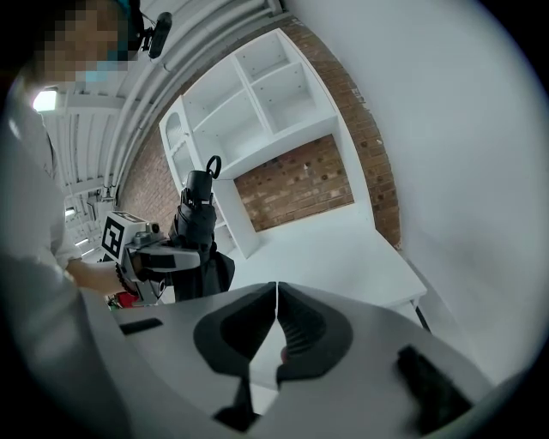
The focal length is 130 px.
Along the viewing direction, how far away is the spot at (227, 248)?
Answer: 1.038 metres
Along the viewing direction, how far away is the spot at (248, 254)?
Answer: 0.822 metres
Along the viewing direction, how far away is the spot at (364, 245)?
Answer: 0.442 metres
